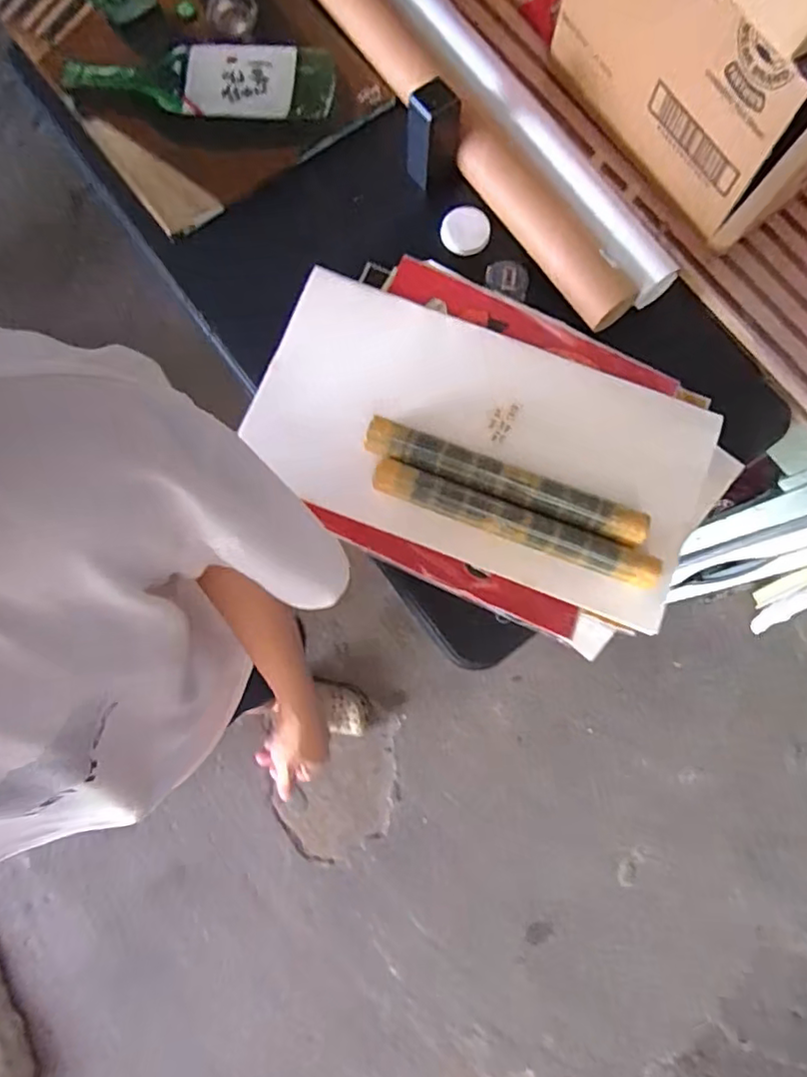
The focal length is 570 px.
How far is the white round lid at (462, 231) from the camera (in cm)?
84.1
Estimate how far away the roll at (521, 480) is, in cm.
72.3
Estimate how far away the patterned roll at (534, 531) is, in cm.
72.3
